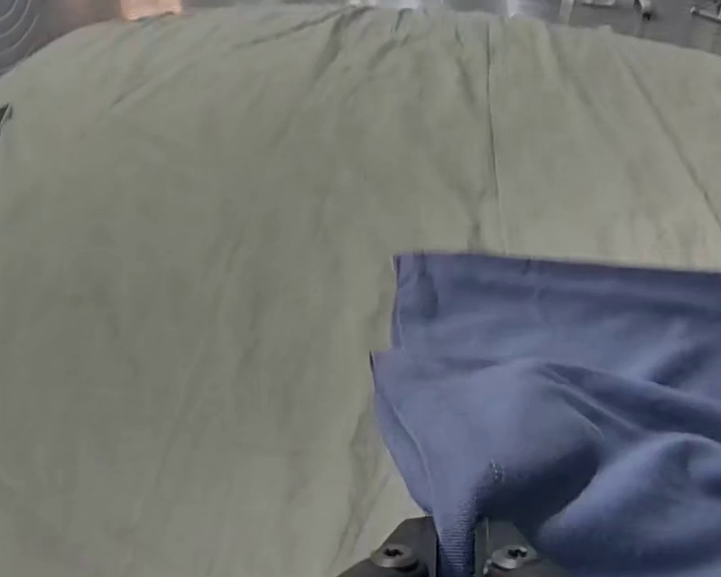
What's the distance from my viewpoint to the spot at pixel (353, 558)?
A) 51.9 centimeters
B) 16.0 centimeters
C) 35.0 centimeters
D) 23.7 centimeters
D
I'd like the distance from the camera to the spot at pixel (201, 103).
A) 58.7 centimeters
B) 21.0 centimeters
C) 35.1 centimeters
A
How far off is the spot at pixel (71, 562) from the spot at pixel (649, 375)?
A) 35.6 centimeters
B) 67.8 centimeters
A
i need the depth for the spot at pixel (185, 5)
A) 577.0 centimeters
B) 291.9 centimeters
B
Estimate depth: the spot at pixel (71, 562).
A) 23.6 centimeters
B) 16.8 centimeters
A
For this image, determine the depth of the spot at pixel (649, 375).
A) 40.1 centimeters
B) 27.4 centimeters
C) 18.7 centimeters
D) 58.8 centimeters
B
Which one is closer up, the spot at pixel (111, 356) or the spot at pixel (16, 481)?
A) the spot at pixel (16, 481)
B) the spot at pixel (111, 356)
A
